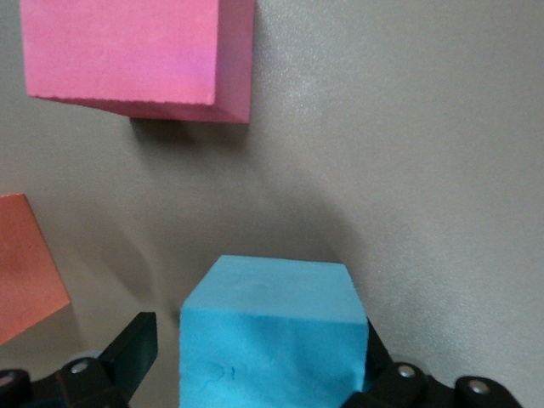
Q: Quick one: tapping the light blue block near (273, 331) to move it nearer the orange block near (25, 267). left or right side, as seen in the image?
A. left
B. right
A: B. right
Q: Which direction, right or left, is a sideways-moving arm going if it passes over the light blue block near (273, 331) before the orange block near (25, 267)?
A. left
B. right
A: A. left
